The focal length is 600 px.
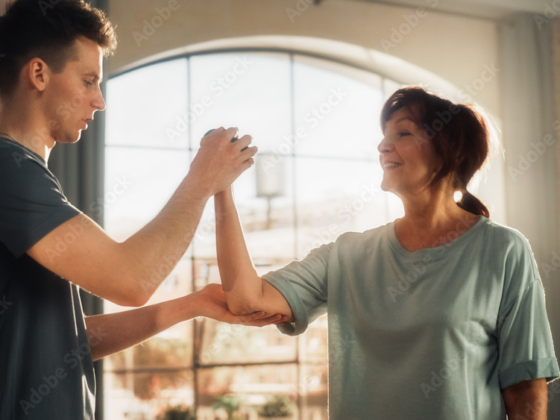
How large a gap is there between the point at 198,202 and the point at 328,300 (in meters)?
0.55

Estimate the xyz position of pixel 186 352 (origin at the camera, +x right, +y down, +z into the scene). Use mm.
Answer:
(-716, 1093, 4561)

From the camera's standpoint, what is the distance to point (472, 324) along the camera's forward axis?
145 centimetres

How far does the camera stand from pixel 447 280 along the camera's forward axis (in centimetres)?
151

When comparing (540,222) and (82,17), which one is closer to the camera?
(82,17)

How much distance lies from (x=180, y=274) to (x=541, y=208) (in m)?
3.05

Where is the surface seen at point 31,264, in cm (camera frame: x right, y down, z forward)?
(-50, 11, 119)

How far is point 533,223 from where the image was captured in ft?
16.8

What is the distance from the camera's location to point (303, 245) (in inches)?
204

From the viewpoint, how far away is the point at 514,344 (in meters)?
1.42

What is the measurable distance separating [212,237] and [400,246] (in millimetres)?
3191

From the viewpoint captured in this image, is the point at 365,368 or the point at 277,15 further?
the point at 277,15

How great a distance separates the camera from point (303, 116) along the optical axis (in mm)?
5171

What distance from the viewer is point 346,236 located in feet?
5.72

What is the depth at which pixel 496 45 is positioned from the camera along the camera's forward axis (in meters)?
5.44

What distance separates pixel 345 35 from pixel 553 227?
2358 millimetres

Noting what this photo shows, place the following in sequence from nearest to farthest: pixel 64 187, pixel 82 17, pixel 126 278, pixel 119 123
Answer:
1. pixel 126 278
2. pixel 82 17
3. pixel 64 187
4. pixel 119 123

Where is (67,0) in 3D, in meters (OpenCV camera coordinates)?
(-0.48, -0.48, 1.34)

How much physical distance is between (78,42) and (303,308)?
2.92 ft

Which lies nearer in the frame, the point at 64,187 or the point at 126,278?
the point at 126,278

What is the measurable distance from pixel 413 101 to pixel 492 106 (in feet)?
12.9

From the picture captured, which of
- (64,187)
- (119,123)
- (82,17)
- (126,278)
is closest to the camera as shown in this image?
(126,278)

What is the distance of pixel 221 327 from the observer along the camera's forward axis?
4.61 m
